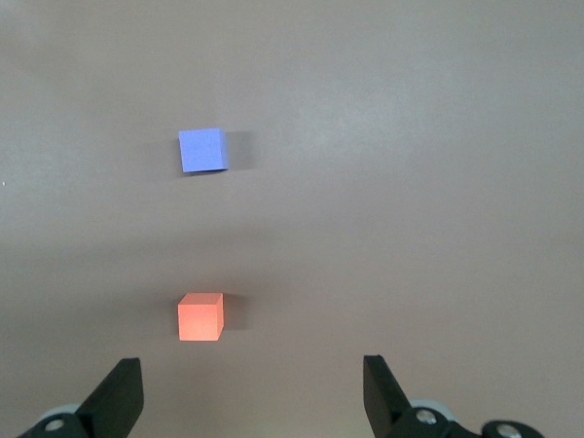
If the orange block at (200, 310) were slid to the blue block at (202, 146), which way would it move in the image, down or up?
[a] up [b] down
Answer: [a] up
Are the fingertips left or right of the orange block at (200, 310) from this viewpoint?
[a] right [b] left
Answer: [a] right
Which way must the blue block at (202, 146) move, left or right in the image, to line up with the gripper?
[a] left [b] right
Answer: [b] right
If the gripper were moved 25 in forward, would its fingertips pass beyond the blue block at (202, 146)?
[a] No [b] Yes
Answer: [b] Yes
